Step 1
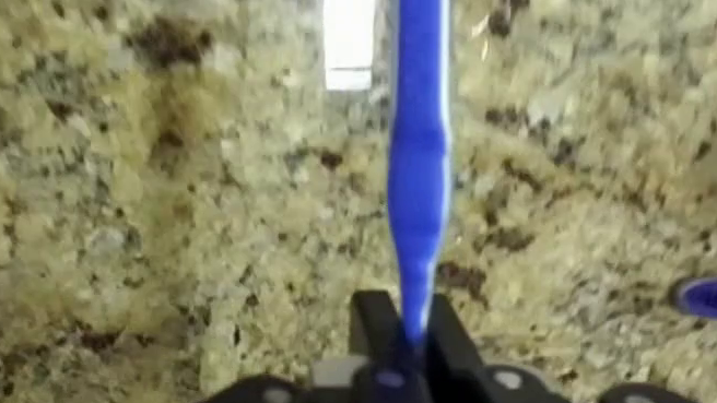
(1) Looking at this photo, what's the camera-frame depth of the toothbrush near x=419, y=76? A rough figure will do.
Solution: 13 cm
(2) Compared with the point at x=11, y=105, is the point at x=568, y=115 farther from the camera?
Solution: Yes
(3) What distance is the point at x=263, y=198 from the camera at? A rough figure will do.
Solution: 27 cm
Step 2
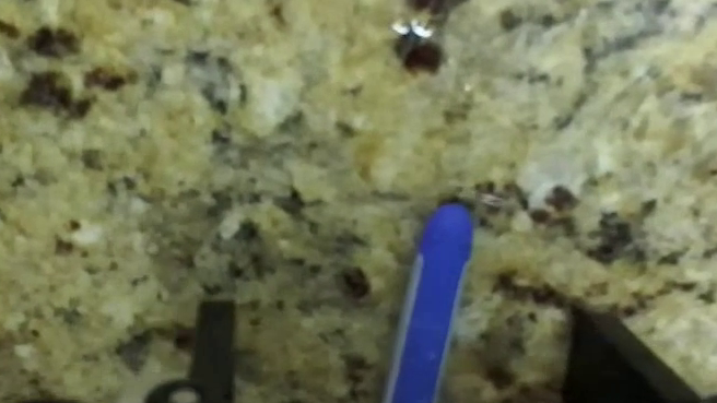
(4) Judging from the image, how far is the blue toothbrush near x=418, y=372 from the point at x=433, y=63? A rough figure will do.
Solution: 6 cm
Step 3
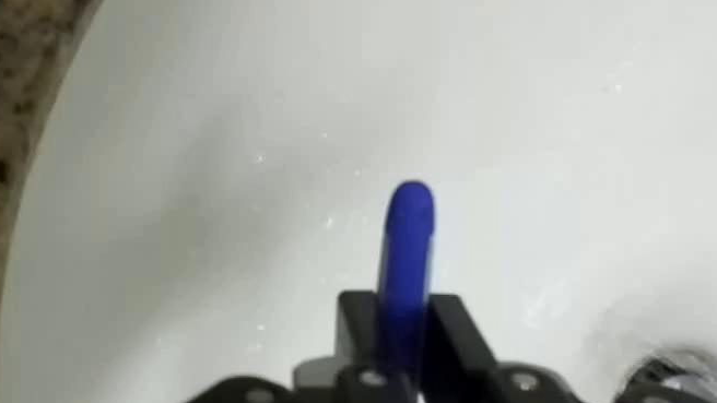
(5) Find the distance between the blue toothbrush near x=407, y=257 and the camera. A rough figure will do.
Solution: 16 cm
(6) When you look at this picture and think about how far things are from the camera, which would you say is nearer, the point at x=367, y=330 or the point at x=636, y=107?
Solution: The point at x=367, y=330
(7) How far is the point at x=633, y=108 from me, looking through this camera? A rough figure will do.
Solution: 32 cm
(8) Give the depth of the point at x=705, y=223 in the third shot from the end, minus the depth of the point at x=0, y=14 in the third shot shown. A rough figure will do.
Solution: 15 cm
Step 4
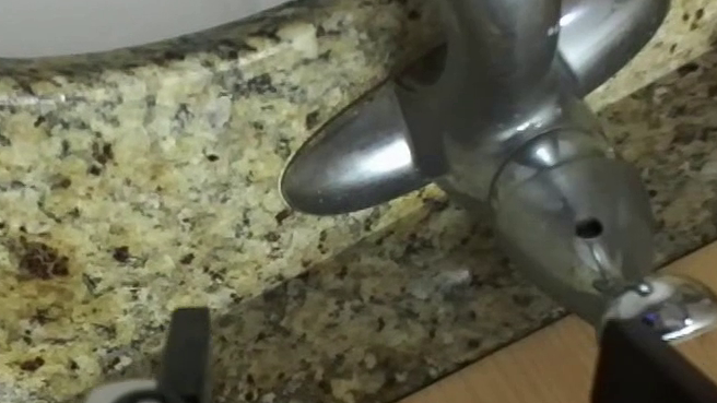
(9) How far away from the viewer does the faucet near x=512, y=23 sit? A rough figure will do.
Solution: 22 cm
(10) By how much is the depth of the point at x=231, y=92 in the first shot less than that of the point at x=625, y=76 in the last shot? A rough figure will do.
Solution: 9 cm
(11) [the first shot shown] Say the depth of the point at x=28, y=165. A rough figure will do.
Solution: 25 cm
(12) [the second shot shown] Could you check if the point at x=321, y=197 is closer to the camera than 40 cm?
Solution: Yes
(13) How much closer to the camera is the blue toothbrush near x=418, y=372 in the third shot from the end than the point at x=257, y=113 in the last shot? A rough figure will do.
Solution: 14 cm
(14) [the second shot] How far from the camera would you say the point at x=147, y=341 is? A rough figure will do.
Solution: 17 cm
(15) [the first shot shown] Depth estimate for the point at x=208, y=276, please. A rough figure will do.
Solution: 27 cm
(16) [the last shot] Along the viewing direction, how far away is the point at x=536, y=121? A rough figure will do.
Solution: 27 cm
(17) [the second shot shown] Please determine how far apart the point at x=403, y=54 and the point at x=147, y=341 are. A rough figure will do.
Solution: 8 cm
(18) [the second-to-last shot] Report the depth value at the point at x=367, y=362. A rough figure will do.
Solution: 13 cm
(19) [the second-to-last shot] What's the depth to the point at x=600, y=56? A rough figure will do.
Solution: 31 cm
